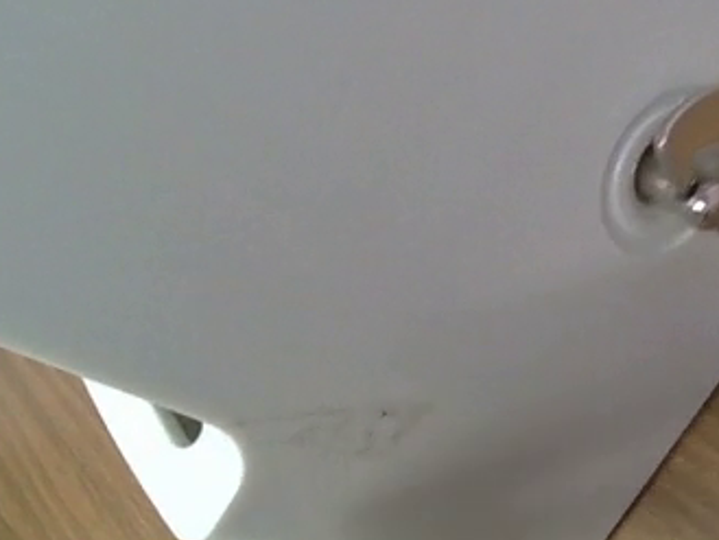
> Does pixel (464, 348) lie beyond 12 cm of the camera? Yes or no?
No.
